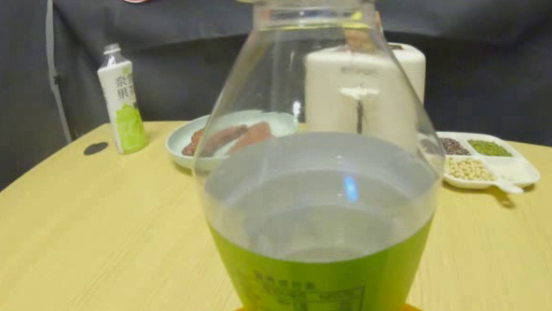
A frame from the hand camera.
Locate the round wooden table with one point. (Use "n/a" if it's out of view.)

80,259

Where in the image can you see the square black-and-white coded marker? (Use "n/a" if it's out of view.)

n/a

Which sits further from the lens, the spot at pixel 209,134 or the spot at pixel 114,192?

the spot at pixel 114,192

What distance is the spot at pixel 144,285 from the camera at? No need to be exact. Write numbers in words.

twenty centimetres

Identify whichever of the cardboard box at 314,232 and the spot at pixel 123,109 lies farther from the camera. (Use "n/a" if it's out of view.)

n/a

